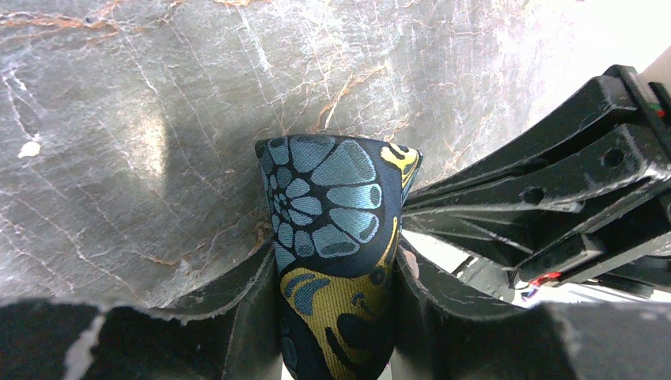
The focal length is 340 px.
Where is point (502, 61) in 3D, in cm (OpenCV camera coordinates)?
(14.5, -11.7, 30.6)

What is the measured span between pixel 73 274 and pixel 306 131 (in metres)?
0.101

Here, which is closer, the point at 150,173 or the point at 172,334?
the point at 172,334

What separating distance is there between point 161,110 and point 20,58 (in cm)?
3.5

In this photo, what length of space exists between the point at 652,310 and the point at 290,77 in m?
0.139

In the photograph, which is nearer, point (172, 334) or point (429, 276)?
point (172, 334)

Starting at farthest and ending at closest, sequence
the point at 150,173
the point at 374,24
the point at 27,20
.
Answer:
the point at 374,24, the point at 150,173, the point at 27,20

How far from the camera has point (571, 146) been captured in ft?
0.499

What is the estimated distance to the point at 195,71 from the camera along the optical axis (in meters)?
0.119

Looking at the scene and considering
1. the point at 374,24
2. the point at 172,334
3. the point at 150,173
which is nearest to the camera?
the point at 172,334

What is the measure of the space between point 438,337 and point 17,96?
0.380 feet

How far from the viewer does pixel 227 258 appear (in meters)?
0.139

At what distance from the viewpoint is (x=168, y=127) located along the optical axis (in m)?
0.116

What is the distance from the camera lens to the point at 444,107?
0.244 meters

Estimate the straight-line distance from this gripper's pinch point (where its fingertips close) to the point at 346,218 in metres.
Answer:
0.053

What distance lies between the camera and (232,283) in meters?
0.087

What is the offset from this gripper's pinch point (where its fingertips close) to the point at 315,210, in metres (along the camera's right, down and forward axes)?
(-0.005, -0.013, -0.050)

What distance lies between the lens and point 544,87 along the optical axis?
40.3 centimetres

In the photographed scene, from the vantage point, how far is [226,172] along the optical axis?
133mm

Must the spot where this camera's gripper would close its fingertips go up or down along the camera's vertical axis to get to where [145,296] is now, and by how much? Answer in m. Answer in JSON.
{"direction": "down", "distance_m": 0.018}

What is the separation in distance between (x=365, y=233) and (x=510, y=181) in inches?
3.93

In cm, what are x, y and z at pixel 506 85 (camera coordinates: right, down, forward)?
(15.6, -9.9, 32.0)

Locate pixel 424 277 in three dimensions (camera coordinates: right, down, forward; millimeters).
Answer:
(24, 24, 96)

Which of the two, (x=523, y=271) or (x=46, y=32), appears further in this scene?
(x=523, y=271)

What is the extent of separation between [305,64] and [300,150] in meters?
0.070

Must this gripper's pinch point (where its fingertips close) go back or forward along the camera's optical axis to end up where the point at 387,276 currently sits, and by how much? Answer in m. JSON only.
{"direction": "back", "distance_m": 0.044}

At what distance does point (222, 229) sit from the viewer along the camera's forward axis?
136 millimetres
